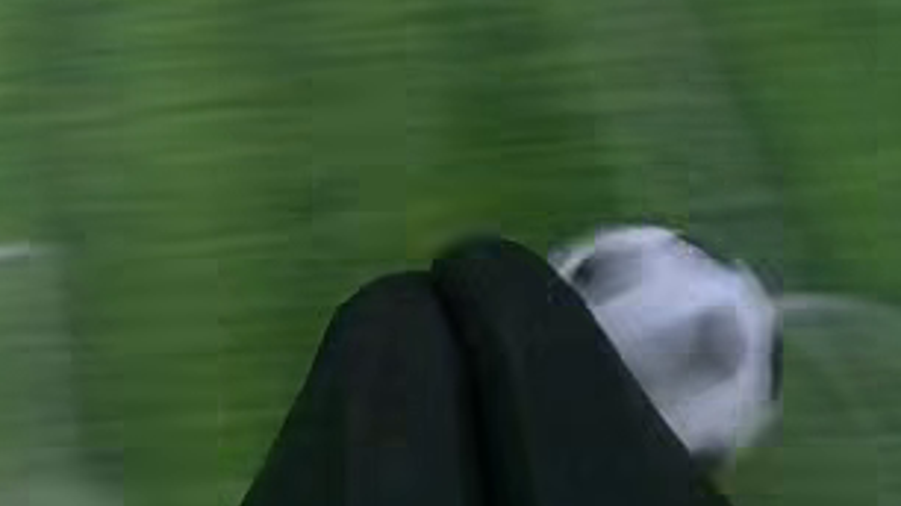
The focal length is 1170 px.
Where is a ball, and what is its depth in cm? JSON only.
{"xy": [690, 322], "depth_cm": 11.3}
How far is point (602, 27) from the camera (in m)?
0.143
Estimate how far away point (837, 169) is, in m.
0.134
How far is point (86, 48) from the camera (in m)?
0.140
